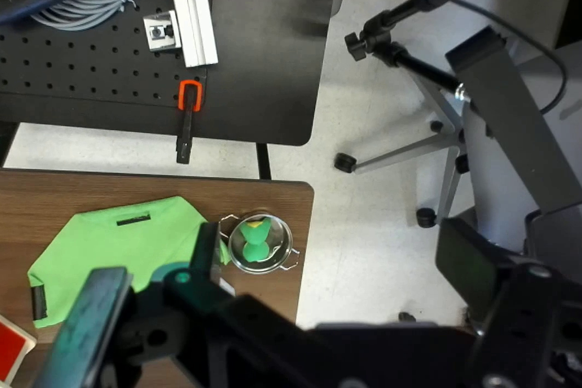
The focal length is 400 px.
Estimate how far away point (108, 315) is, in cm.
9.6
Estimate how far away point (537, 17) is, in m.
1.250
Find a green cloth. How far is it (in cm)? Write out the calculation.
Location: (142, 244)
Edge pixels: (29, 283), (201, 215)
Apparent span = sqrt((201 - 29)^2 + (283 - 215)^2) = 185 px
Physical span ≈ 27.1 cm
Distance = focal length * physical span / apparent span = 400 * 27.1 / 185 = 58.6 cm
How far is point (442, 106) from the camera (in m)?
1.115
